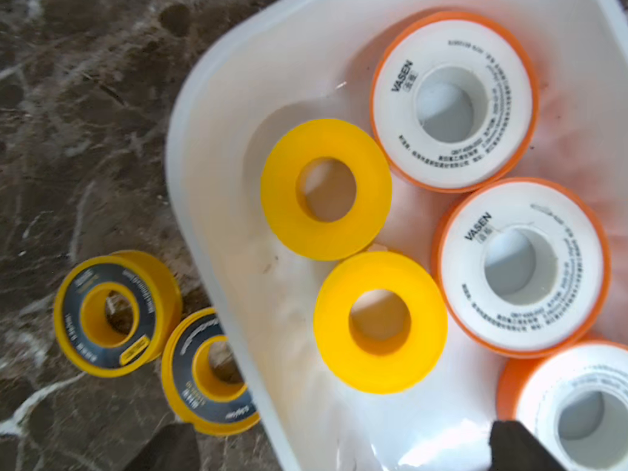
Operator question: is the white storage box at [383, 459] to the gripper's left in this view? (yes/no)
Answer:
no
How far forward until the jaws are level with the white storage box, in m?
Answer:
0.065
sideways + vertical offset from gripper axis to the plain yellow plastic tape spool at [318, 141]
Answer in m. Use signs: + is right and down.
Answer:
-0.009, -0.033
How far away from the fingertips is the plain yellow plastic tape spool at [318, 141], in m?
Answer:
0.113
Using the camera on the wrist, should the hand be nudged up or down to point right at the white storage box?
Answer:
down
